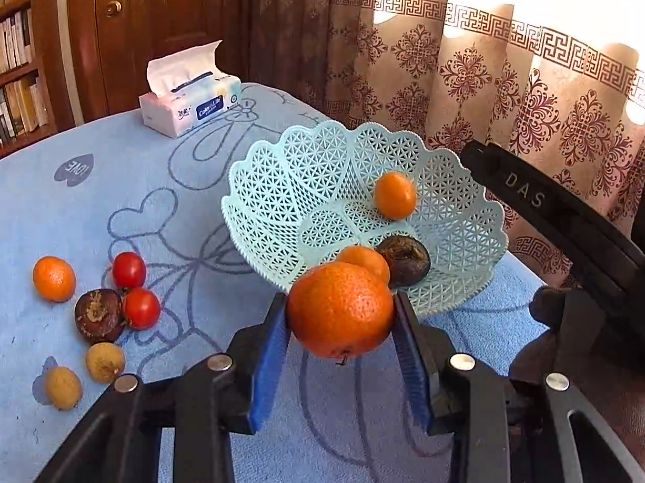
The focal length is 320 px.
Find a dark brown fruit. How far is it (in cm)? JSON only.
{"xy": [406, 256], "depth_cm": 23.0}
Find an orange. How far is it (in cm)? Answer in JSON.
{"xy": [339, 308], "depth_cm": 10.1}
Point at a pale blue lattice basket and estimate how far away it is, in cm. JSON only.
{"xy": [298, 202], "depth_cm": 29.2}
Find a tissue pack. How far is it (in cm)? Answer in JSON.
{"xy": [190, 90], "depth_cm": 37.1}
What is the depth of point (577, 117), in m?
0.426
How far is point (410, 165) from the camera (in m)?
0.313
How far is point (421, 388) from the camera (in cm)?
7.1
